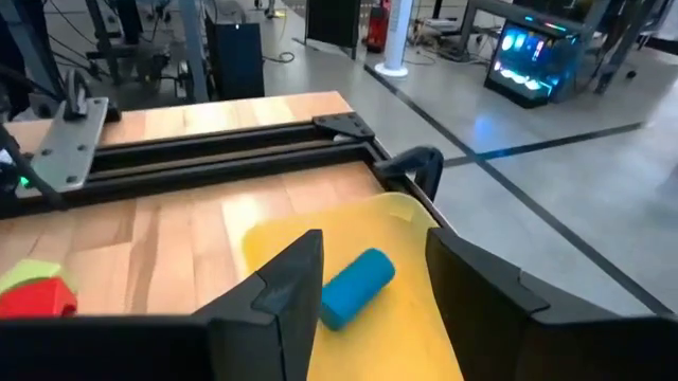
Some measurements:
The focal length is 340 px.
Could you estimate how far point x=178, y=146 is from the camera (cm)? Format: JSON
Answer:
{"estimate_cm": 37.6}
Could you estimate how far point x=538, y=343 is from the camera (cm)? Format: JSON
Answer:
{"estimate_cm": 5.5}
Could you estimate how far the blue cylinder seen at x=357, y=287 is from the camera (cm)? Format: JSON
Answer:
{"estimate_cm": 23.7}
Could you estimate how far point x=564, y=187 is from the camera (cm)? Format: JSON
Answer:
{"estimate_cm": 181.3}
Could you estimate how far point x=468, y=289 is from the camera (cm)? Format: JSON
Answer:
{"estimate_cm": 7.8}
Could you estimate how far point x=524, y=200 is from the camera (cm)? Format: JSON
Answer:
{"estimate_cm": 171.0}
